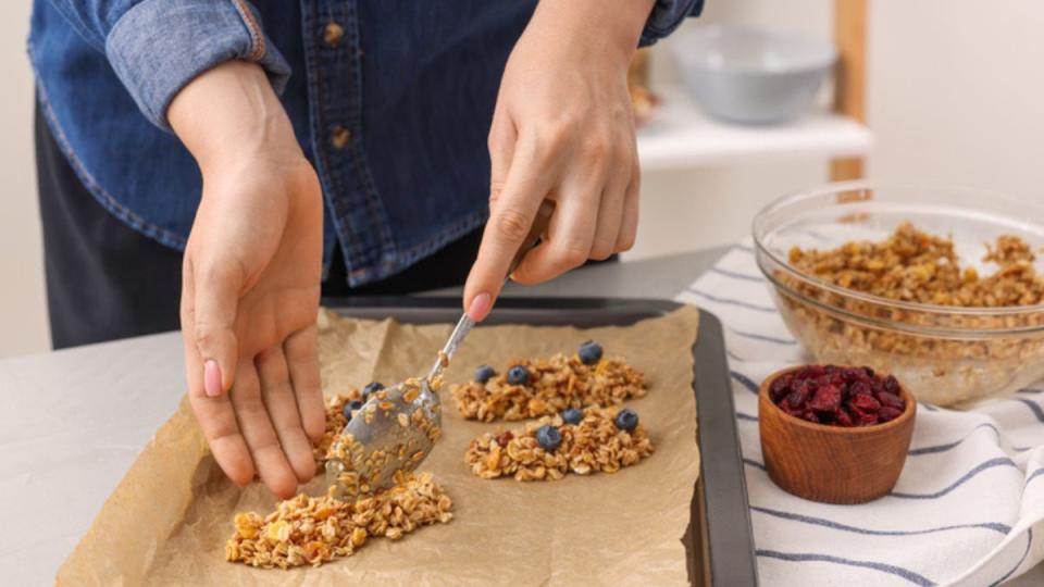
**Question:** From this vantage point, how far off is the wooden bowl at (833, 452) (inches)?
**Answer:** 42.2in

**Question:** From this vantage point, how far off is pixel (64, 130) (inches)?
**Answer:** 53.8in

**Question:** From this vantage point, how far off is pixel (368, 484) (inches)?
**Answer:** 43.0in

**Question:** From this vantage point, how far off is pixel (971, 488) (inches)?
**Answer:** 42.7in

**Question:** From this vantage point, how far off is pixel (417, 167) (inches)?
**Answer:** 53.7in

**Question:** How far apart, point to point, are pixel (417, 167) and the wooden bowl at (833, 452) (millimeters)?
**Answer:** 421mm

